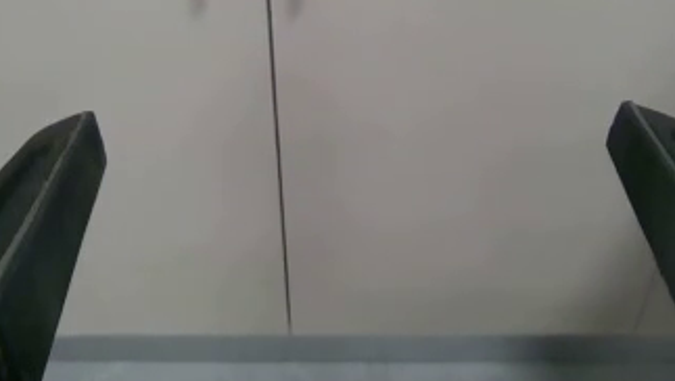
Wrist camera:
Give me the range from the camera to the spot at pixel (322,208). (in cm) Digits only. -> 72.5
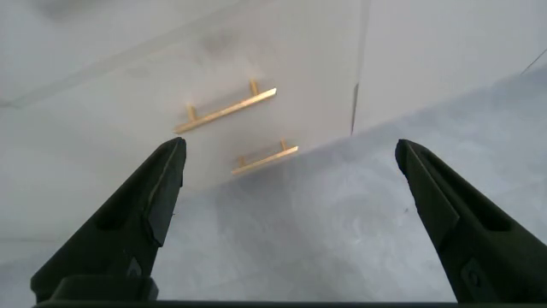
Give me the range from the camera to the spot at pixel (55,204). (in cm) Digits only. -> 53.2
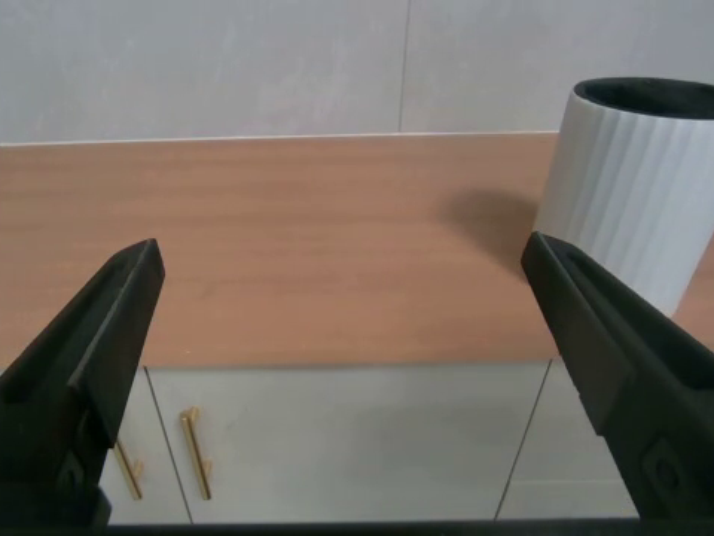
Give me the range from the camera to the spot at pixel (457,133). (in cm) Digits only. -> 98.6
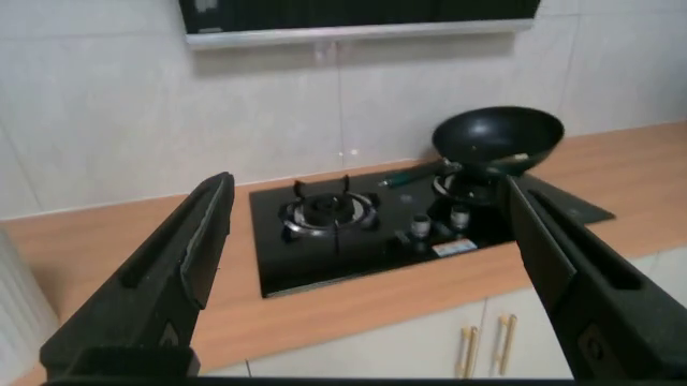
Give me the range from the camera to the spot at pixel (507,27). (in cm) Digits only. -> 92.7
